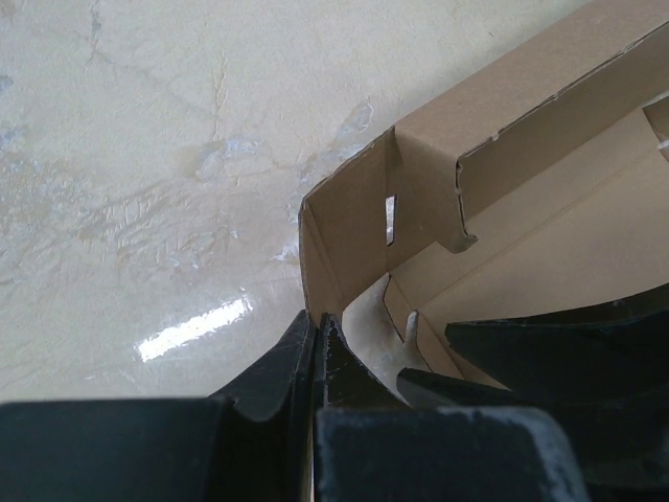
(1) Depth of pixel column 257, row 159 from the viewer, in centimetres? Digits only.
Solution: 25.8
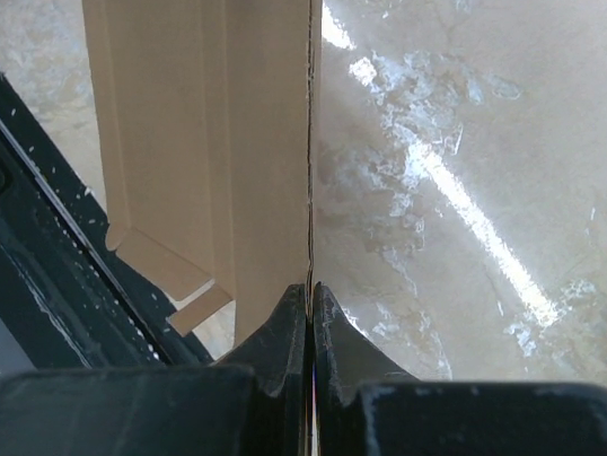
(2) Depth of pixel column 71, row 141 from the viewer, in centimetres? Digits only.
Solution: 40.6
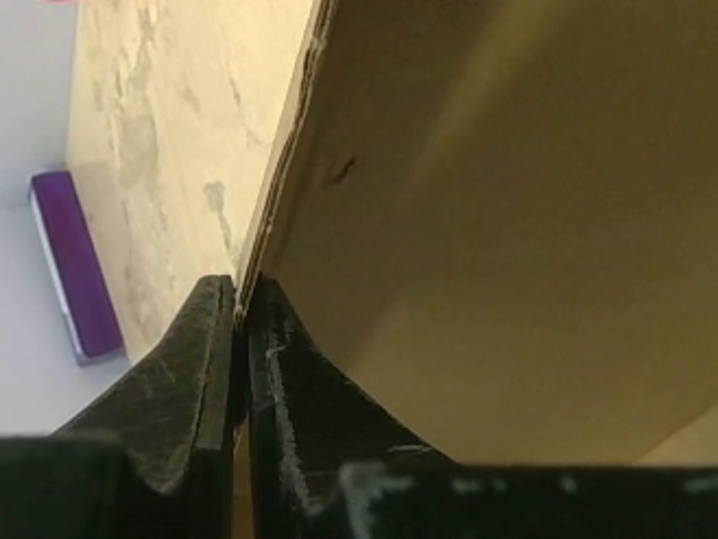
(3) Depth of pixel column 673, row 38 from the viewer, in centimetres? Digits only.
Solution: 13.3
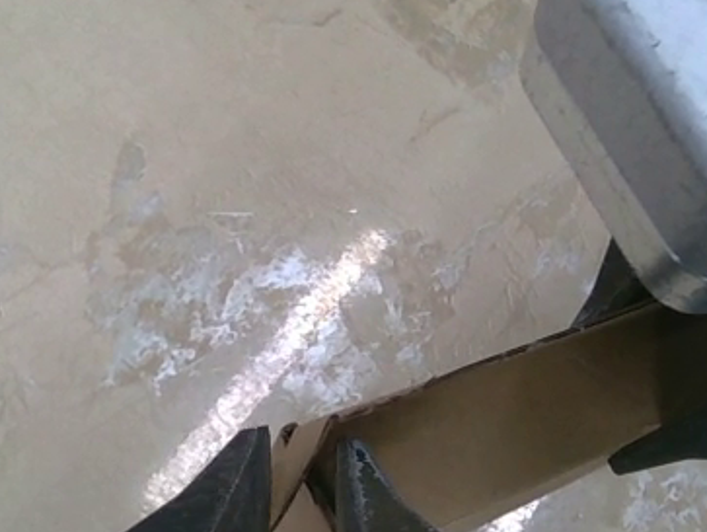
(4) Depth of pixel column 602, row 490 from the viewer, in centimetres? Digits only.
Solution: 32.8
